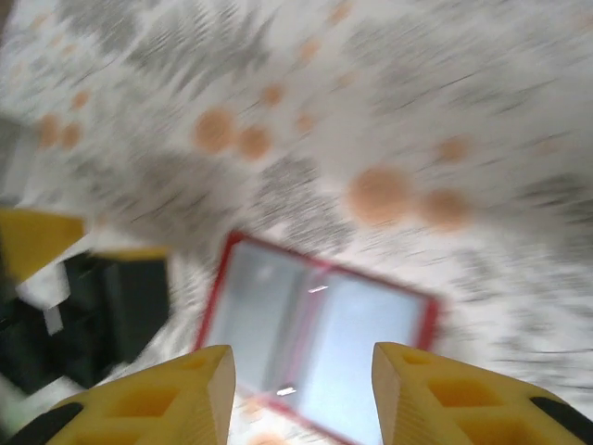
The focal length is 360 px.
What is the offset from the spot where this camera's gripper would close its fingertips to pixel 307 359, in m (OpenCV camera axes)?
(0.004, 0.055, 0.147)

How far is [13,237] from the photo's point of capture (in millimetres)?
232

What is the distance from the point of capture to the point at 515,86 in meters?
0.21

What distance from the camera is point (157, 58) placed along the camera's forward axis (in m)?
0.33

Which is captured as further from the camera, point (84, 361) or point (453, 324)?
point (453, 324)

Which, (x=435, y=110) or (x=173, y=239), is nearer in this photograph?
(x=435, y=110)

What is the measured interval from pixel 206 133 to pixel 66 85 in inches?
7.91

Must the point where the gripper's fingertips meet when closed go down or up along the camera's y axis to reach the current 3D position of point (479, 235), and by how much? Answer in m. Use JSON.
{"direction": "up", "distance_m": 0.028}

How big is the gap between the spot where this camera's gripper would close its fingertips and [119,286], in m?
0.12

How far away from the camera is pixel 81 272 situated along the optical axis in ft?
0.53

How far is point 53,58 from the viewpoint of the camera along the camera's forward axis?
15.50 inches

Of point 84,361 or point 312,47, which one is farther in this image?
point 312,47

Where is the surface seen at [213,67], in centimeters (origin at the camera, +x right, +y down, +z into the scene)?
(-7.2, -13.1, 30.5)

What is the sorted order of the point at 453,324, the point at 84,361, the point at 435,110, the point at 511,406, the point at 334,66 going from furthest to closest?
the point at 334,66 > the point at 435,110 > the point at 453,324 > the point at 84,361 > the point at 511,406

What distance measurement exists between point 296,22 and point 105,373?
0.881 ft

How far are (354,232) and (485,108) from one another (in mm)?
110

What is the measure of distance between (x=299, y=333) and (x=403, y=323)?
0.226ft

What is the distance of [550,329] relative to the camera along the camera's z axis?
191mm

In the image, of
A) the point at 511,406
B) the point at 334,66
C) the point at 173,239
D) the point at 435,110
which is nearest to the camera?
the point at 511,406

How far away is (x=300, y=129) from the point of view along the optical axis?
0.870 feet

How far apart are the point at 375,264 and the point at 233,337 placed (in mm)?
116

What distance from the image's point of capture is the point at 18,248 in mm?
236

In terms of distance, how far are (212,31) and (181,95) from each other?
61mm

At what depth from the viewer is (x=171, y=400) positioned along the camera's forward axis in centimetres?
7.0

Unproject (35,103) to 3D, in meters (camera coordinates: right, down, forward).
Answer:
(-0.291, -0.131, 0.395)

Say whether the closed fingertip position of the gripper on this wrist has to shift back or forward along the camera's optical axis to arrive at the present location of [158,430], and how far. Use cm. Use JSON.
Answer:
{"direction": "back", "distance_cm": 3.6}

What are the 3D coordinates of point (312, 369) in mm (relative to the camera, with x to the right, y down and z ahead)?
(9, 97, 237)
